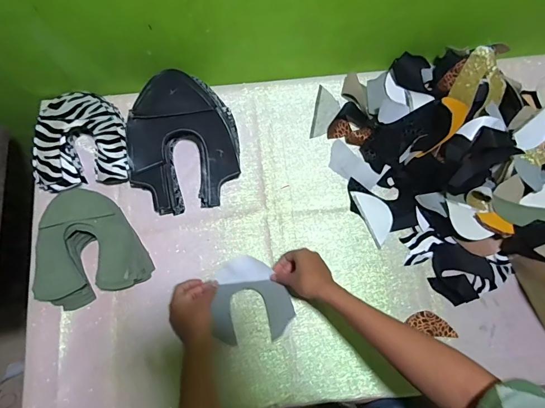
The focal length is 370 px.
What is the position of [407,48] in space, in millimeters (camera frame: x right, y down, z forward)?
(254, -292, 687)

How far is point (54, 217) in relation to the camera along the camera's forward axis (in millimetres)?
604

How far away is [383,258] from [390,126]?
242 millimetres

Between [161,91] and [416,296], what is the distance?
568mm

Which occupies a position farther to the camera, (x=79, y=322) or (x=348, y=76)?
(x=348, y=76)

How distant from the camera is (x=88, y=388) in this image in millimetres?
604

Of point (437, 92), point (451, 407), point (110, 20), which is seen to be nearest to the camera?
point (451, 407)

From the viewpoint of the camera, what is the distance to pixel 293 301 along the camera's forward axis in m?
0.631

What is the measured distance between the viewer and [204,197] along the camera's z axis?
672mm

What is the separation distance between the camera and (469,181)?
1.865 feet

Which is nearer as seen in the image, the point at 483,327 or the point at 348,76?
the point at 483,327

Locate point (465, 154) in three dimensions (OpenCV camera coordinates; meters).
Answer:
(0.314, -0.081, 0.598)

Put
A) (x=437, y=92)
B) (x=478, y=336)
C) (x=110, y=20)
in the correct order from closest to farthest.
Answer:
(x=110, y=20) → (x=478, y=336) → (x=437, y=92)

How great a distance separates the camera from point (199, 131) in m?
0.649

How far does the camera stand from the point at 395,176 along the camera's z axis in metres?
0.674

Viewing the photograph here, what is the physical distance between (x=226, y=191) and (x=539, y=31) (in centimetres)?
69.6

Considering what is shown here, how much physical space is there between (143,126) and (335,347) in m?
0.503

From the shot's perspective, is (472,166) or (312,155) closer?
(472,166)

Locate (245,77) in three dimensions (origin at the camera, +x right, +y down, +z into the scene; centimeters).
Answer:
(-5.4, -25.2, 72.8)

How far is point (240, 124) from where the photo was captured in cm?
71.9

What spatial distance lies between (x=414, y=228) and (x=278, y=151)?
0.948 feet

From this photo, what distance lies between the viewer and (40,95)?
717 millimetres

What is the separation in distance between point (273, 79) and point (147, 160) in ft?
0.964
